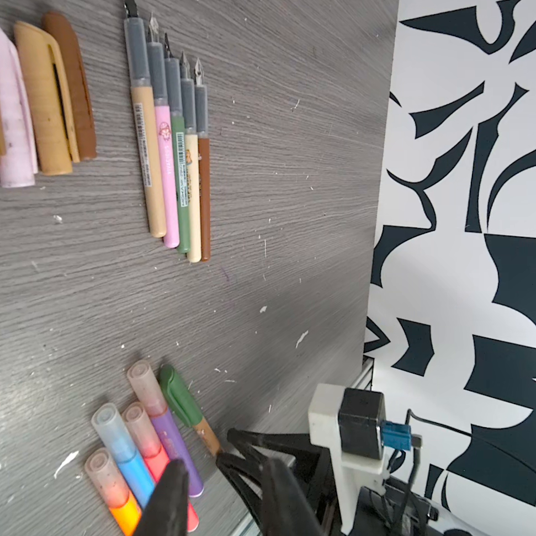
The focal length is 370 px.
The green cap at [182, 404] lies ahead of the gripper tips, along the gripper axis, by 13.8cm.
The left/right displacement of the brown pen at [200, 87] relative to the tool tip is 1.2cm left.
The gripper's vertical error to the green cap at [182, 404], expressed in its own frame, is 11.3cm down.
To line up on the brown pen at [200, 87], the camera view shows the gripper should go up.
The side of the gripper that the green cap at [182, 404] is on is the left.
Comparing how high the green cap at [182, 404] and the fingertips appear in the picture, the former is higher.
